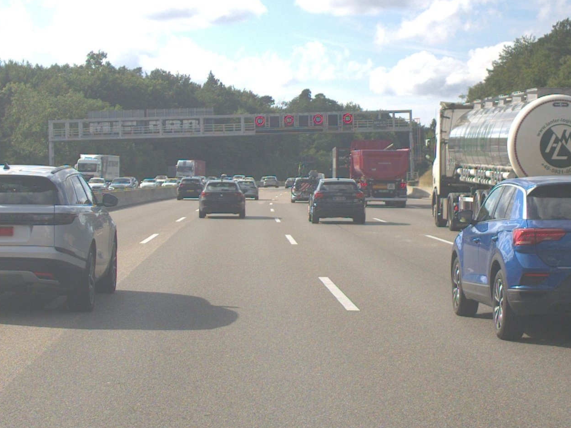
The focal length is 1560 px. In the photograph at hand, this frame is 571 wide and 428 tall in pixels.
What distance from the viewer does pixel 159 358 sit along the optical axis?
13205 mm

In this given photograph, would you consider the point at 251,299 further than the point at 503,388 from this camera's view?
Yes

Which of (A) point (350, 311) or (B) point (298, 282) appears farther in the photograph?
(B) point (298, 282)

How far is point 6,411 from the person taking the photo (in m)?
10.1

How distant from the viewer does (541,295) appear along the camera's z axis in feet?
42.5

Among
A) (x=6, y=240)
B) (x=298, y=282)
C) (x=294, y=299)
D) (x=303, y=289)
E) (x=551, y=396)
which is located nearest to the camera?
(x=551, y=396)

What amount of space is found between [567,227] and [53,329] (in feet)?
17.8

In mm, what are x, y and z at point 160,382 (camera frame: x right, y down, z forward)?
(-936, 1253, 11641)

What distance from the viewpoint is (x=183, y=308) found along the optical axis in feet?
59.7

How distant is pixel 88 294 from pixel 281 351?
312 centimetres

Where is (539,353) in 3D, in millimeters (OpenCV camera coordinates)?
(2120, 1157, 13119)

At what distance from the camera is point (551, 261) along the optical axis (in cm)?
1301

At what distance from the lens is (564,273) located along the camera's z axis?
12883 millimetres

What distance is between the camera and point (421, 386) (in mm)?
11488

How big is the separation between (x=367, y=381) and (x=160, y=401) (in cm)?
186

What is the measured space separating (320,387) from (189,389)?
1.00 m

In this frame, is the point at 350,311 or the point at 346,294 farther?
the point at 346,294

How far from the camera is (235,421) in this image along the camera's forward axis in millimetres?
9840

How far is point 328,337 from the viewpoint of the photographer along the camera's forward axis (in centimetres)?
1500

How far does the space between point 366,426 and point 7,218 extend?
640 cm

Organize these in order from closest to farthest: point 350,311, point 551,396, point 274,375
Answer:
point 551,396 → point 274,375 → point 350,311

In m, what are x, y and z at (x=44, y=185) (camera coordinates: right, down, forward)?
(-2.40, -0.28, 15.46)

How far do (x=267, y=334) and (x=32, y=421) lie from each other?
5770 millimetres
